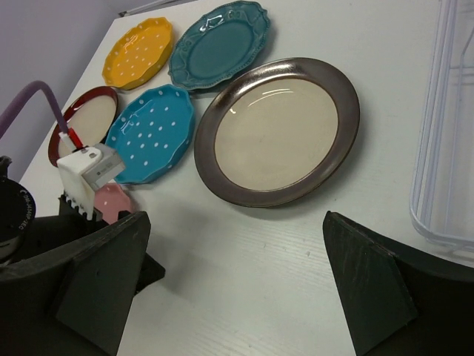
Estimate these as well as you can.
If this photo were mirrored side-to-side, on which side of centre would the dish rack at (444, 148) be: right or left? left
If I poke the dish rack at (444, 148) on its right side, will it slide toward the centre of the photo? yes
